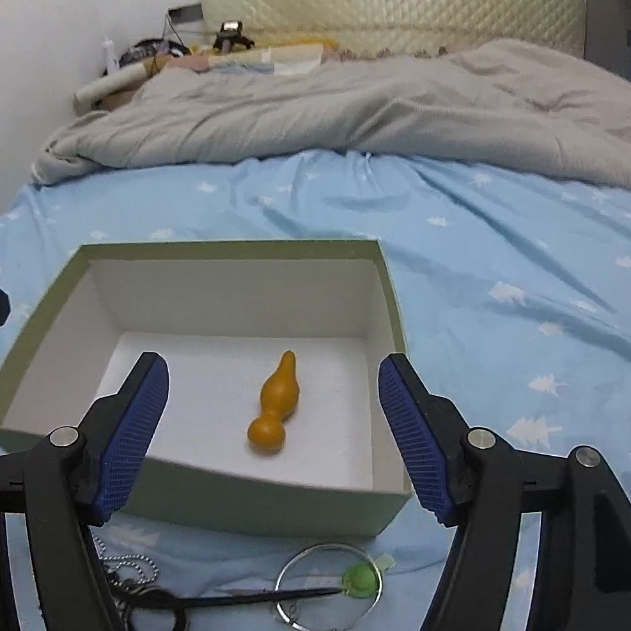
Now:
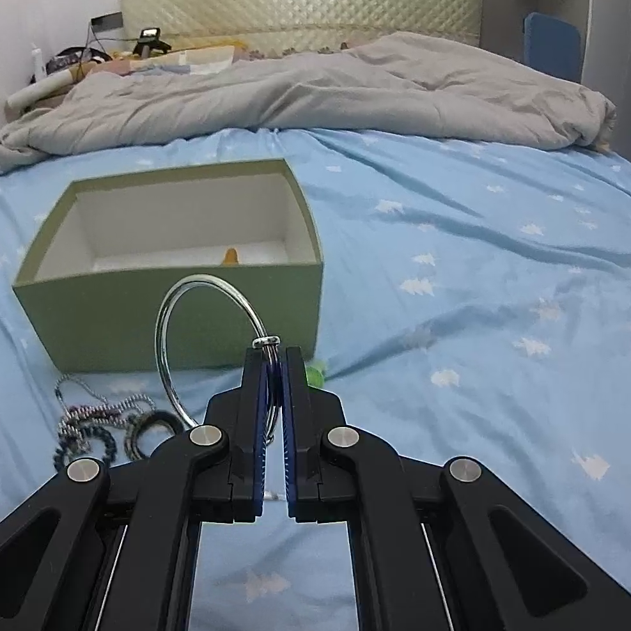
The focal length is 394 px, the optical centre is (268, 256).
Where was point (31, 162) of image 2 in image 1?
[81, 174]
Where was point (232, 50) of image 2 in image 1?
[321, 49]
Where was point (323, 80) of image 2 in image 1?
[427, 97]
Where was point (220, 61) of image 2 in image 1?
[308, 60]
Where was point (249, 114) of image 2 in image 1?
[336, 133]
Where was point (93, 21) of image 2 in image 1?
[170, 13]
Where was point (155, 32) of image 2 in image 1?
[237, 27]
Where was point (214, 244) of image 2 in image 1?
[271, 335]
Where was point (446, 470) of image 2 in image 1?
on the gripper
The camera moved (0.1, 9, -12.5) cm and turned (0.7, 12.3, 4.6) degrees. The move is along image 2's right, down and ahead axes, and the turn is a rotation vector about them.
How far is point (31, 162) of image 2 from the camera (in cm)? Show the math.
Same point in image 1: (81, 174)
Lens distortion: too large to triangulate
Depth by eye ≈ 74.7 cm
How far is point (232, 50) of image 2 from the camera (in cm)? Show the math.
Same point in image 1: (321, 49)
Lens distortion: too large to triangulate
Depth by eye ≈ 136.3 cm
